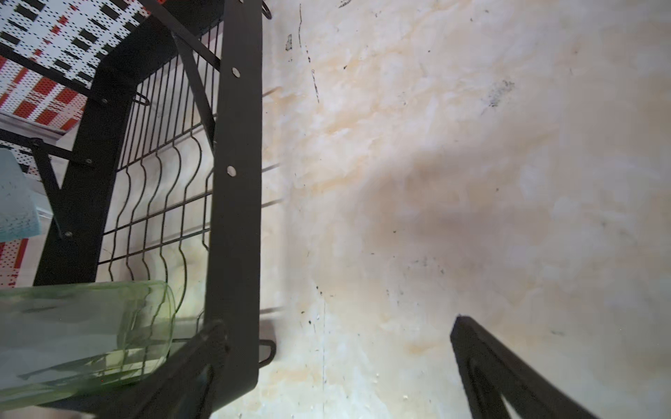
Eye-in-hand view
How far does the camera sit from point (x=581, y=98)? Measure in inches. Number only.
5.6
How much distance lies between point (x=583, y=189) and point (x=132, y=326), point to point? Measure in inches. Number only.
13.3
Point (x=132, y=326) is how far from the camera? Measure in inches. Number only.
7.9
Estimate depth: point (x=380, y=122). Measure in inches. Number only.
7.9
Depth to point (x=236, y=333), please. Measure in inches. Number only.
6.2
Distance of point (x=583, y=189) from the lens? Measure in inches. Number only.
5.2
Find the depth of point (x=541, y=185). Measure in inches. Number only.
5.6
